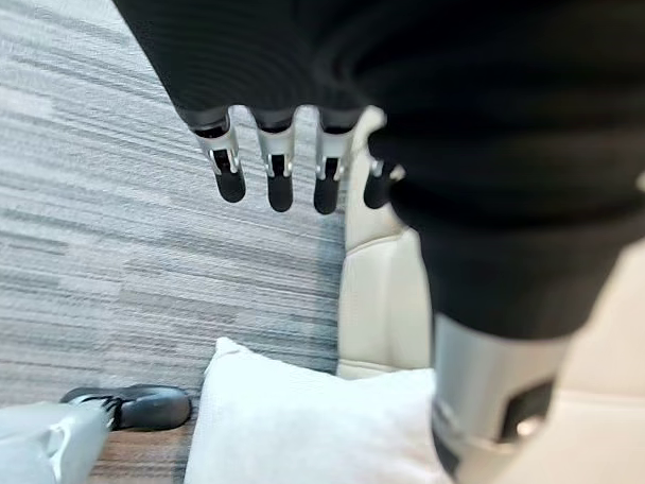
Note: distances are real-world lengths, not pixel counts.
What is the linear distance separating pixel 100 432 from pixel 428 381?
1.249ft

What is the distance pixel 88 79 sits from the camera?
0.593 meters

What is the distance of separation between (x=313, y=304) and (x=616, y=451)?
45.3 cm

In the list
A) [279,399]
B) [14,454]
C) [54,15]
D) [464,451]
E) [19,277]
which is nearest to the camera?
[464,451]

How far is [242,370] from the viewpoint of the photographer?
0.453 metres

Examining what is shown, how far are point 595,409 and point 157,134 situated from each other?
70.7 centimetres

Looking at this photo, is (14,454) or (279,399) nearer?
(14,454)

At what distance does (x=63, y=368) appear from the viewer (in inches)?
18.92

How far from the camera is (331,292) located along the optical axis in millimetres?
645

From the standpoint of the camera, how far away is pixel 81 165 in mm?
554

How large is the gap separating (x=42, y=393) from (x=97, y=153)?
0.372 metres

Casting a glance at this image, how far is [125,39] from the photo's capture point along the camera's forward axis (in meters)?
0.631

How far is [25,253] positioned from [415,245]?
561 millimetres

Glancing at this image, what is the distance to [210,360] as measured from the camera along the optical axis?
54.6cm

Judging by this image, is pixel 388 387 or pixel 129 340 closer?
pixel 388 387

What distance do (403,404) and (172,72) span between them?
28.6 cm

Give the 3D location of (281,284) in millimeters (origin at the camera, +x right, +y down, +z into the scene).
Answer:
(-75, 81, 615)

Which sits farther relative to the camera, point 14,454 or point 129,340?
point 129,340

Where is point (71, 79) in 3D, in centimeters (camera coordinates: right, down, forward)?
(-42.0, -27.2, 58.5)

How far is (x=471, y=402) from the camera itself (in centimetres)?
6.1

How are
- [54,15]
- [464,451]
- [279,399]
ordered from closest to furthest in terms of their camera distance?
[464,451], [279,399], [54,15]

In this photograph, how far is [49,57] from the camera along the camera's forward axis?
0.583m

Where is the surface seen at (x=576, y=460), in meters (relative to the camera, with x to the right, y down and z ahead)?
(0.215, 0.185, 0.266)
